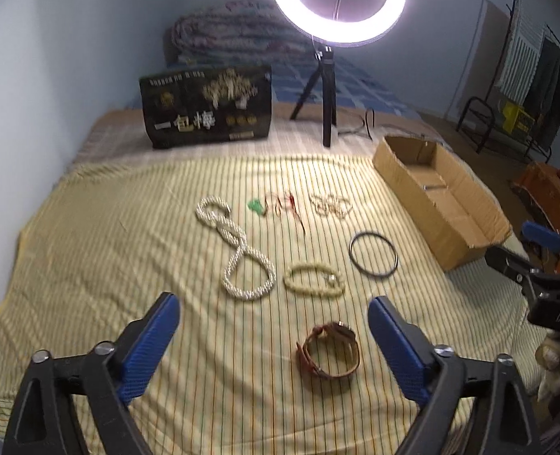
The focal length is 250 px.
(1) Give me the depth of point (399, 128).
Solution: 61.2cm from the camera.
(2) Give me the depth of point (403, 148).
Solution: 44.8cm from the camera.
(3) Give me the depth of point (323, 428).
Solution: 18.2cm from the camera.
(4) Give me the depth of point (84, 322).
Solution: 21.0cm from the camera.
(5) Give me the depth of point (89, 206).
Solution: 31.3cm from the camera.
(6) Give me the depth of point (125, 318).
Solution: 22.6cm from the camera.
